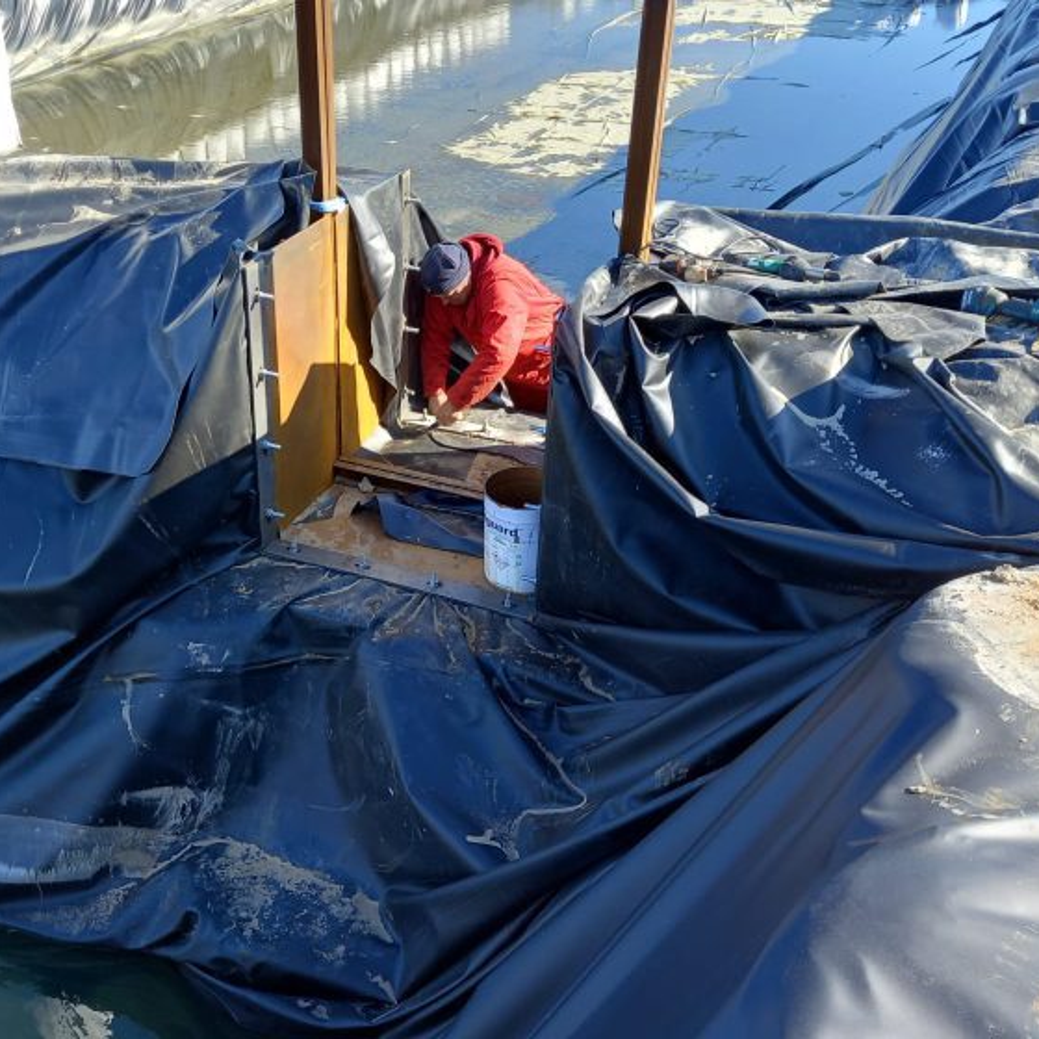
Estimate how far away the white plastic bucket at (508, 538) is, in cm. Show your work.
Endpoints: (514, 465), (508, 592)
True size ≈ 28.9 cm
Size in the image = √((514 − 508)² + (592 − 465)²) = 127 px
Focal length ≈ 1170 px
Depth = focal length × true size ÷ size in the image = 1170 × 28.9 ÷ 127 = 266.2 cm
